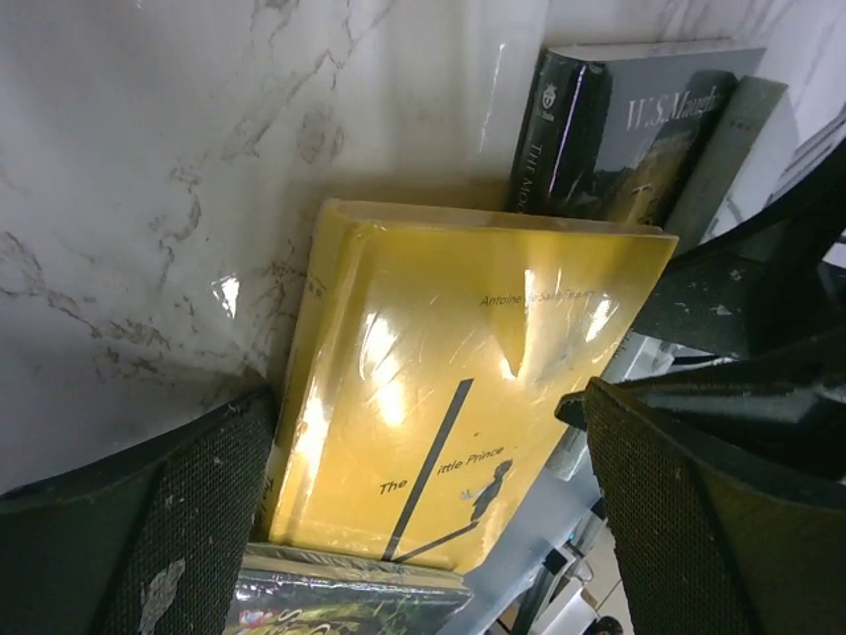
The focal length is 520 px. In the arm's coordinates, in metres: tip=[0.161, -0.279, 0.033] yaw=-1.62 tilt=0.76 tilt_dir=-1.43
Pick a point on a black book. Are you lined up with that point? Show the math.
Black book: at (621, 126)
Spot straight below the gripper: (415, 376)
Gap right in the image ≈ 0.098 m
Gap up in the image ≈ 0.045 m
Image right, in the arm's axes = (cos(yaw), sin(yaw)) = (cos(-1.62), sin(-1.62)) = (-0.049, -0.999)
Image up, in the arm's axes = (-sin(yaw), cos(yaw)) = (0.999, -0.049)
Move = gap right × image right + gap up × image up = 0.098 × (-0.049, -0.999) + 0.045 × (0.999, -0.049) = (0.040, -0.100) m
Target = tip + move = (0.161, -0.279) + (0.040, -0.100) = (0.201, -0.379) m
Distance to move = √(0.040² + (-0.100)²) = 0.108 m
Lined up (within 0.02 m)? 0.108 ≥ 0.02, so no
